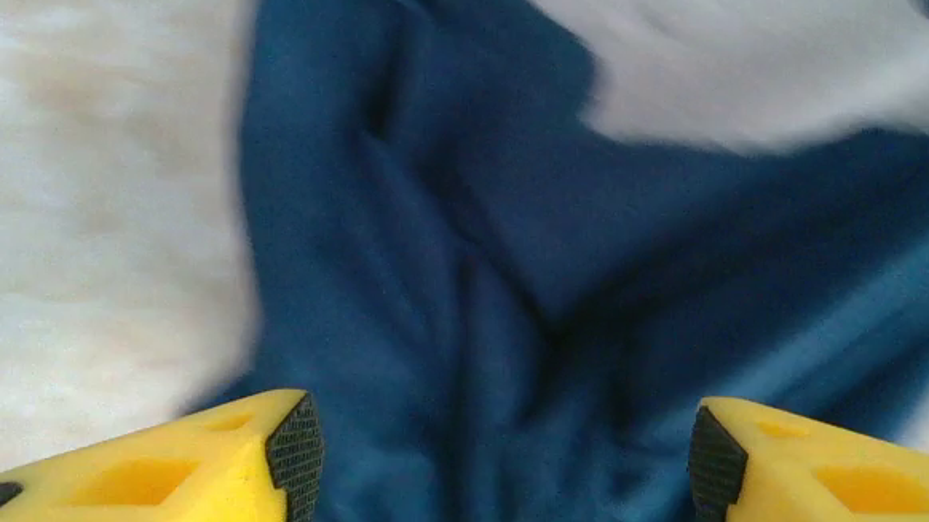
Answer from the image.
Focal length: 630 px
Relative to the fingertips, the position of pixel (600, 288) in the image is higher.
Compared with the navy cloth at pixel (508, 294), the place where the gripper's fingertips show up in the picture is lower.
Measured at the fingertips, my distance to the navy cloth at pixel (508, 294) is 17.4 centimetres.
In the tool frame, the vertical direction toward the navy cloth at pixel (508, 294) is down.
